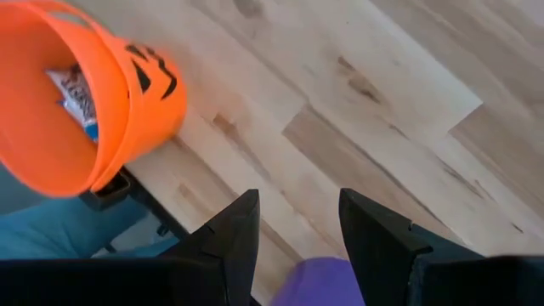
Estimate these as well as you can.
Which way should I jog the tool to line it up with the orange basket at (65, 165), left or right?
left

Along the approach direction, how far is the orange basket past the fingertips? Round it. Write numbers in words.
fourteen centimetres

